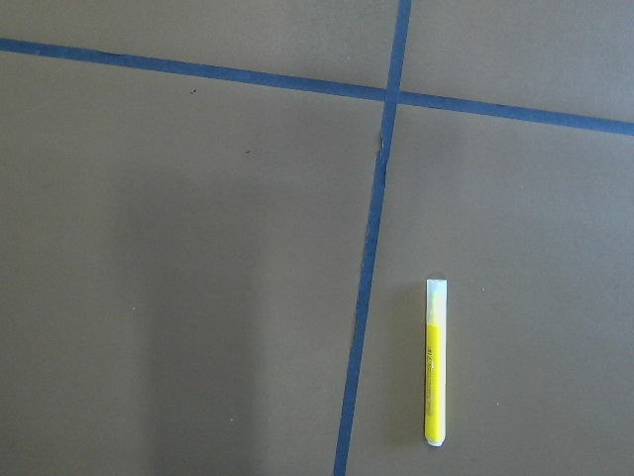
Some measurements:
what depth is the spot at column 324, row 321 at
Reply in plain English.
That's 0.375 meters.

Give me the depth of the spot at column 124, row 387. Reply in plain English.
Estimated at 0.376 meters.

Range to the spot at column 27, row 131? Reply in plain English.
Roughly 0.372 meters.

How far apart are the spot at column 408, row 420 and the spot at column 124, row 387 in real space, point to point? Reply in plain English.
That's roughly 0.235 meters.

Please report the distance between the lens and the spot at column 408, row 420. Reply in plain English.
Roughly 0.377 meters.

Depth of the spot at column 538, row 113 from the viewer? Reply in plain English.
The spot at column 538, row 113 sits about 0.372 meters away.

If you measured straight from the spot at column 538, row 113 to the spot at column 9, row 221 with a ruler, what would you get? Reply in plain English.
Approximately 0.440 meters.

